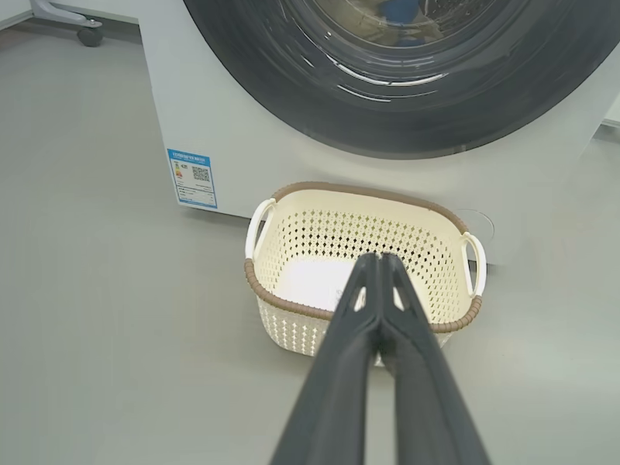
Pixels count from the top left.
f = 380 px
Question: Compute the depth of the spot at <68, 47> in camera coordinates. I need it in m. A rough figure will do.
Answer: 1.17 metres

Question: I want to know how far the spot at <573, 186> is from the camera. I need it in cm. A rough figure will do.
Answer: 85 centimetres

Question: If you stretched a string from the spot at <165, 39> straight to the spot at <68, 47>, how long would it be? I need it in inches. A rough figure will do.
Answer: 36 inches

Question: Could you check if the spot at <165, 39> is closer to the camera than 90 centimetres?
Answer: yes

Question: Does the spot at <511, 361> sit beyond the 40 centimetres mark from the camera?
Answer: yes

